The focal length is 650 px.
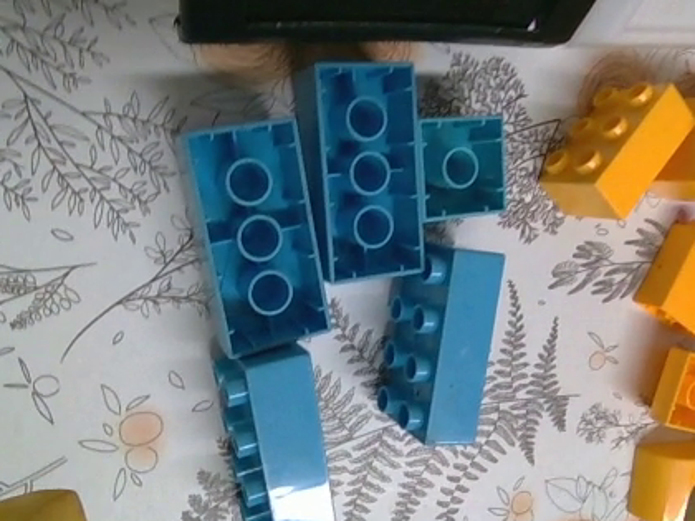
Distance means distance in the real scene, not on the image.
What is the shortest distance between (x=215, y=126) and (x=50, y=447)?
10.7 cm

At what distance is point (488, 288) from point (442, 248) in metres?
0.019

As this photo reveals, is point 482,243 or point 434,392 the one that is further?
point 482,243

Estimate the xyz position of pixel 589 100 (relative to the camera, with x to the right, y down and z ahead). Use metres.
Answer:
(0.094, -0.062, 0.247)

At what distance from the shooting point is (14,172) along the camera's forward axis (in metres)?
0.179

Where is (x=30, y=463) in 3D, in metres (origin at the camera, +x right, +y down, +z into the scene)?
(-0.093, 0.060, 0.190)

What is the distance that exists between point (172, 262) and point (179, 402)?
4.5 centimetres

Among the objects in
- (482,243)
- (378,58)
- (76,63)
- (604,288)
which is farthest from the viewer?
(604,288)

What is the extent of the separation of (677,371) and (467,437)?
0.109 metres

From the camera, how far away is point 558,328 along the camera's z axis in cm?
25.6

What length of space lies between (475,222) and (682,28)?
0.311 feet

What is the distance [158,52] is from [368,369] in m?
0.122

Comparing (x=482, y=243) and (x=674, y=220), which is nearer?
(x=482, y=243)

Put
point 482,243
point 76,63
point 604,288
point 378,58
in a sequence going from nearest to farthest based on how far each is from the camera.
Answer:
point 76,63, point 378,58, point 482,243, point 604,288

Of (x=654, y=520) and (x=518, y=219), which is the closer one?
(x=518, y=219)

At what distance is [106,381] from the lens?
0.195 m

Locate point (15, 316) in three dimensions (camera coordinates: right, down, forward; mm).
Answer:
(-93, 16, 184)

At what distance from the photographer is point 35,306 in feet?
0.608

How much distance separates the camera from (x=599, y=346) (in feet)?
0.869

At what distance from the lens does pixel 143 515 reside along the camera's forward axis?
0.204 m

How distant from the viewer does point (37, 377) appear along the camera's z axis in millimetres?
188

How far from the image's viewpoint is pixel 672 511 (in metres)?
0.271

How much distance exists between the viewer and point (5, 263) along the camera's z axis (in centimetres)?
18.1
